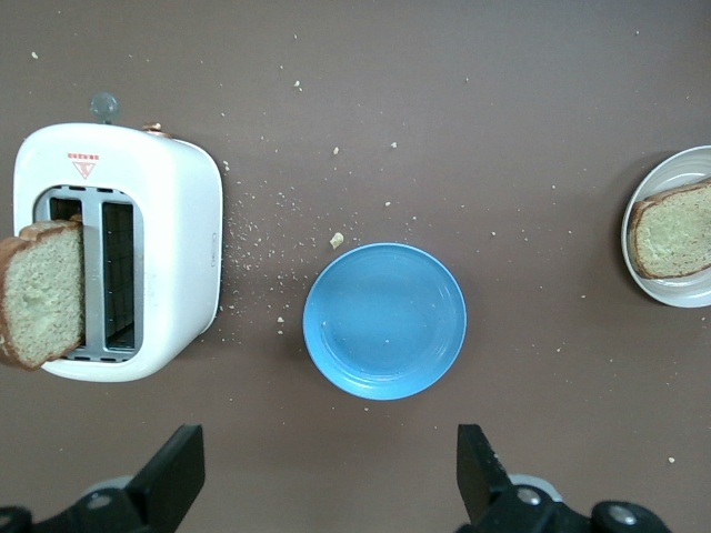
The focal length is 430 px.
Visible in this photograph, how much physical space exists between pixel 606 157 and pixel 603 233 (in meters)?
0.09

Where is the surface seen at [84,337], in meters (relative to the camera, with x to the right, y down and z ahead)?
(-0.242, 0.058, 0.377)

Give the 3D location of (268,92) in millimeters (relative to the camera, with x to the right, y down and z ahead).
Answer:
(-104, -204, 489)

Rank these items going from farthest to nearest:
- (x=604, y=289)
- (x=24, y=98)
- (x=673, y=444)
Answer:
(x=673, y=444) > (x=604, y=289) > (x=24, y=98)

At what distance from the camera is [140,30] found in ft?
1.54

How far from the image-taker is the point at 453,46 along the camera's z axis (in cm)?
49.0

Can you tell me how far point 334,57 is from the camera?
48.6 centimetres

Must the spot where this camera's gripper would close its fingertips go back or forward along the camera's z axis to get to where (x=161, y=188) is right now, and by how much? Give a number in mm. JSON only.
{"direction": "forward", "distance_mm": 189}

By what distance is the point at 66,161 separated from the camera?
0.34 m

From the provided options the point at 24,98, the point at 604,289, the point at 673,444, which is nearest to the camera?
the point at 24,98

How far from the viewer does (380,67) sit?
1.610ft

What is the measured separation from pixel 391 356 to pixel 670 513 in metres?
0.48

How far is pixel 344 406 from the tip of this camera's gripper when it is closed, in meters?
0.42

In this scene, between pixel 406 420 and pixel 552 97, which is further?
pixel 406 420

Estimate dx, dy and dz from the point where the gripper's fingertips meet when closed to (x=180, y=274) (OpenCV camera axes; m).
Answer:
(-0.149, -0.059, 0.219)

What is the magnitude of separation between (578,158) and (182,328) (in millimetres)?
487

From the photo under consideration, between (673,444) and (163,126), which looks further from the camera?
(673,444)

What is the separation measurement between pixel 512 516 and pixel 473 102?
489mm

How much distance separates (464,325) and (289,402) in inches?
9.66

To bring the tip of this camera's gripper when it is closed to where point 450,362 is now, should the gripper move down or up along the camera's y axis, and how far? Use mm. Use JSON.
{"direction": "down", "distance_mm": 51}

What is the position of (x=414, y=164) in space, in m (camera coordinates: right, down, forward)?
(0.066, -0.127, 0.512)

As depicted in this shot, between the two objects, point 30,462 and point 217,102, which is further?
point 30,462

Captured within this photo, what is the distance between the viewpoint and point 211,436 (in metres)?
0.56

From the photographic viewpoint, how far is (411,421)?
1.880ft

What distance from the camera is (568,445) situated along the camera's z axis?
1.937 feet

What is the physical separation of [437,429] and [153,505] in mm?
511

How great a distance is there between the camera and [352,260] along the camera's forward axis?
0.52m
